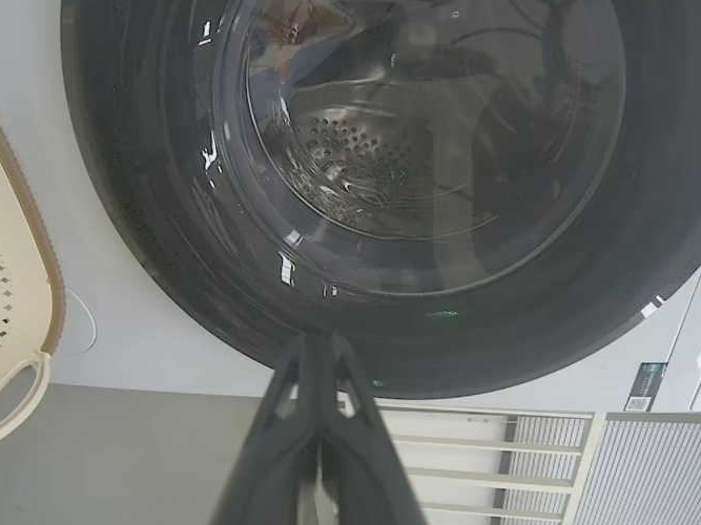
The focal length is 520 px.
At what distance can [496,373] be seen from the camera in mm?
419

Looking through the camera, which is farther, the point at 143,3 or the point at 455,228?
the point at 455,228

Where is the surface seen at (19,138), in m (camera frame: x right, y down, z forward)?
(-0.256, -0.096, 0.386)

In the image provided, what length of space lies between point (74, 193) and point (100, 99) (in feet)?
0.389

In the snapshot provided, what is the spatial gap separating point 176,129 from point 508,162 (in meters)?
0.234

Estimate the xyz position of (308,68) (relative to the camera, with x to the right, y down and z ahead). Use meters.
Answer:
(-0.029, -0.137, 0.362)

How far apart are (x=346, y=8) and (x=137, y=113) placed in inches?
6.04

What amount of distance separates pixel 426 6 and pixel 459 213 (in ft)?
0.491

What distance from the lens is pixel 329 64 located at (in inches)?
14.20

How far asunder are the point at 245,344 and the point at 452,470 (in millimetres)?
338

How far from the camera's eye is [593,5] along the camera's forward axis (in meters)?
0.310

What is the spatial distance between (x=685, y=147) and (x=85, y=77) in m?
0.372

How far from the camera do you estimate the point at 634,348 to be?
436 millimetres

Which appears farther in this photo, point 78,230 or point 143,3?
point 78,230

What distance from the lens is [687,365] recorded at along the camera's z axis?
443 millimetres

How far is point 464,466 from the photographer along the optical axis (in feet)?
2.008

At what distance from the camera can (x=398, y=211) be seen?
412 mm

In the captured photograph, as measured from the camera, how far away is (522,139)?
0.365 metres

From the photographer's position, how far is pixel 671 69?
29.6 cm

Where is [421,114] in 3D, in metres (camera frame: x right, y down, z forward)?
(0.051, -0.106, 0.372)
